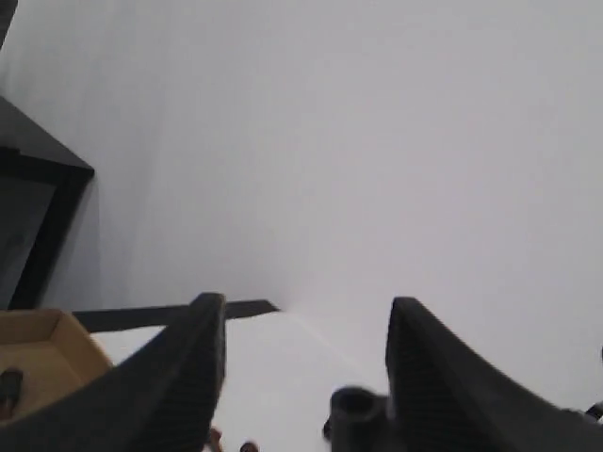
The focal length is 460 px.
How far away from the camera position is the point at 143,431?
0.208 feet

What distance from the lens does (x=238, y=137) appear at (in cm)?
108.0

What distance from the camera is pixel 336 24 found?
0.930m

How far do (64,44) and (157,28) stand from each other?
0.496 metres

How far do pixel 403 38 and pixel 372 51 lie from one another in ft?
0.208

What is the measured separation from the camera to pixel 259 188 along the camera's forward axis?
40.59 inches

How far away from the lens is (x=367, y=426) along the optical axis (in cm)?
15.6

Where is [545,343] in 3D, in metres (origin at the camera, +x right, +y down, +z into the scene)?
(0.349, 0.197, 0.673)

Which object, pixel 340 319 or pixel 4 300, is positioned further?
pixel 4 300

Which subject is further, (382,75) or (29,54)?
(29,54)

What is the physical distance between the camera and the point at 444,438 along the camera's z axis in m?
0.082

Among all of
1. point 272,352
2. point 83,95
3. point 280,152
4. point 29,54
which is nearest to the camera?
point 272,352

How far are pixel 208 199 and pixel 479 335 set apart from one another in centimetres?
67.1

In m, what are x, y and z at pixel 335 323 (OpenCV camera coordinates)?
(0.064, 0.225, 0.892)

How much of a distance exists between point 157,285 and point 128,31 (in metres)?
0.755

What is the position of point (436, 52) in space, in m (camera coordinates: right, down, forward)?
(0.230, -0.263, 0.800)

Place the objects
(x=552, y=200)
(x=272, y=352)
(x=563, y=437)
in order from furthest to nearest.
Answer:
1. (x=272, y=352)
2. (x=552, y=200)
3. (x=563, y=437)

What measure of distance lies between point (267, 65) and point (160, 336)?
100.9 centimetres

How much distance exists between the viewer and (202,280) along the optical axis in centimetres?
110.3

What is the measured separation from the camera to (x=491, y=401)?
0.073m

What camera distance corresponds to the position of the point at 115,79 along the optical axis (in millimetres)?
1392

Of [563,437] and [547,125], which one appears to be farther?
[547,125]

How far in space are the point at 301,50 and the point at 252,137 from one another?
21.8 centimetres
